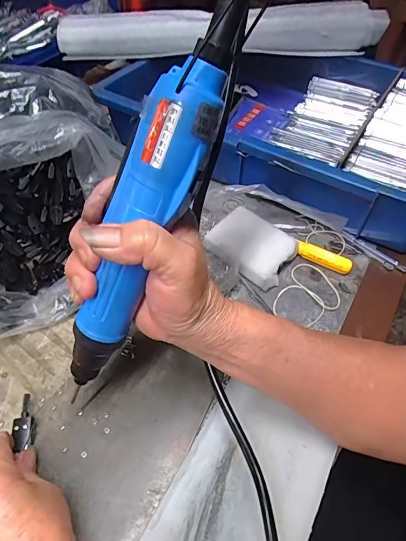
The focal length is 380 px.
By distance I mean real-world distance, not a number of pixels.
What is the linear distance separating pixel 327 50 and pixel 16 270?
18.49 inches

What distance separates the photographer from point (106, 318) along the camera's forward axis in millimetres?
227

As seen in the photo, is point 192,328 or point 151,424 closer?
point 192,328

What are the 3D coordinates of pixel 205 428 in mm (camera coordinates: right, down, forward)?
(2, 121, 289)

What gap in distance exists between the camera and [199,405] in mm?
303

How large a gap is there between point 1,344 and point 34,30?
1.529 feet

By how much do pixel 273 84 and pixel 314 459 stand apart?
53.3 centimetres

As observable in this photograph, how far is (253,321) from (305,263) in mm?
177

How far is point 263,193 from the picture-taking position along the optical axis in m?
0.414

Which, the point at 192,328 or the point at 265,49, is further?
the point at 265,49

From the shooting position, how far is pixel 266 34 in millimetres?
495

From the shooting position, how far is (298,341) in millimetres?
248

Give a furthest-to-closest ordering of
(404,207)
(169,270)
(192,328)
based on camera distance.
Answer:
(404,207) → (192,328) → (169,270)

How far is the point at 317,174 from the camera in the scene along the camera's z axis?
37.3 cm

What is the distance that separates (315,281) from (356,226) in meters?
0.079

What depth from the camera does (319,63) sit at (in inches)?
20.12

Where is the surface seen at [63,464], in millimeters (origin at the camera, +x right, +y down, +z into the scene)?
(-101, 141, 275)

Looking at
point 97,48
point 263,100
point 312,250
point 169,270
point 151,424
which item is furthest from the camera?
point 263,100

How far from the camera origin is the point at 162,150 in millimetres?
182

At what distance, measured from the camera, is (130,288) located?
219 mm

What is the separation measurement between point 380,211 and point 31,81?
33.8 centimetres

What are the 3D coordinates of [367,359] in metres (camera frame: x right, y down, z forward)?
(0.110, 0.059, 0.252)

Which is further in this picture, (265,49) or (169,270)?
(265,49)
